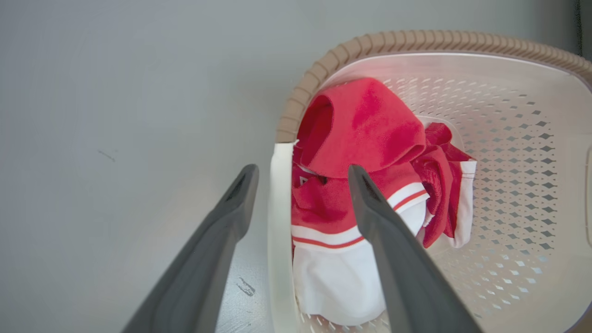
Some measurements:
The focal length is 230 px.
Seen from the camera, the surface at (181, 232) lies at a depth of 243 millimeters.
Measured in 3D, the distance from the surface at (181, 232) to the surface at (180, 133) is 108 millimeters.
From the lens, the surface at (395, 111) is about 140 millimeters away.
